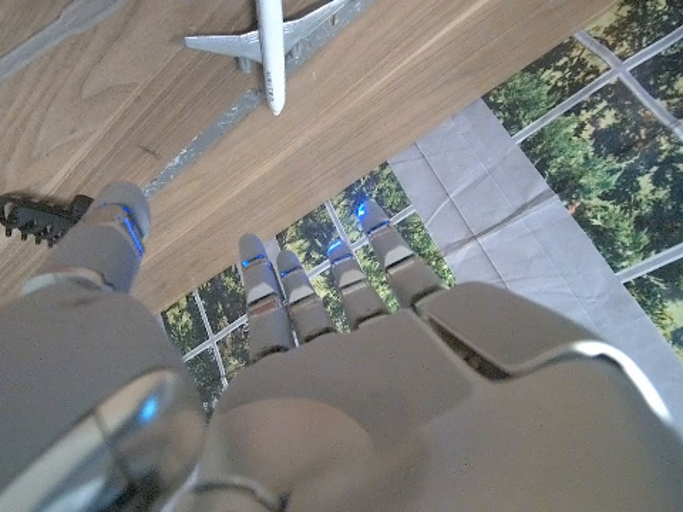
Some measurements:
Q1. depth of the spot at (x=353, y=91)
(Unit: m)
A1. 0.347 metres

Q2. How far is the spot at (x=90, y=33) from me, looking through this camera (m)?
A2. 0.187 metres

Q3. How far into the scene is the spot at (x=448, y=270), counting from the camera (m)?
A3. 0.465 metres

Q4. Report the depth value at the spot at (x=608, y=22). (Unit: m)
A4. 0.439 metres

